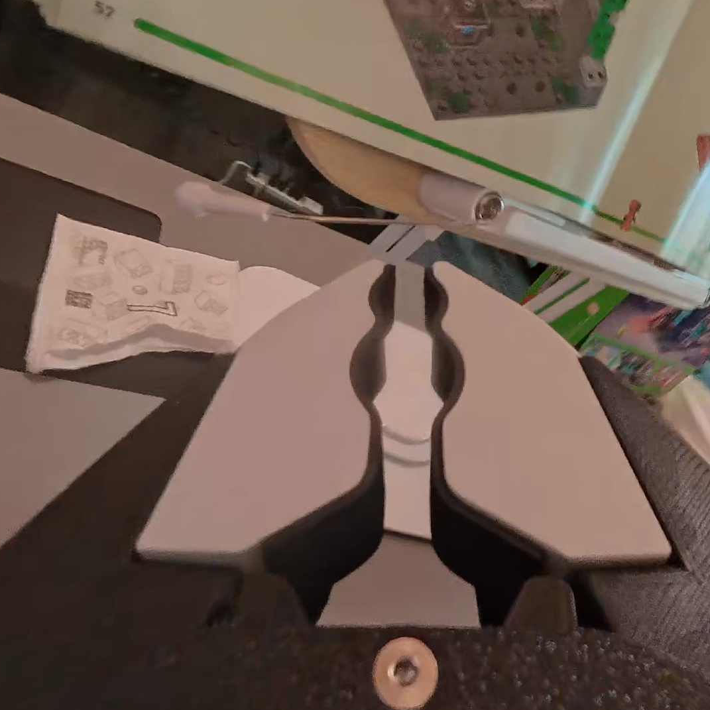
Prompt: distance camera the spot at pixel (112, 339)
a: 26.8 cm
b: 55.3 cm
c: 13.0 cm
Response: a

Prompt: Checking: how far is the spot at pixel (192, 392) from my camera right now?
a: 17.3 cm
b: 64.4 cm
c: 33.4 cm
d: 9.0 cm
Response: d

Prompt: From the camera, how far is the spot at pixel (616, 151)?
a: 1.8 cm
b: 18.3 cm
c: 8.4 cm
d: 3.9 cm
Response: b

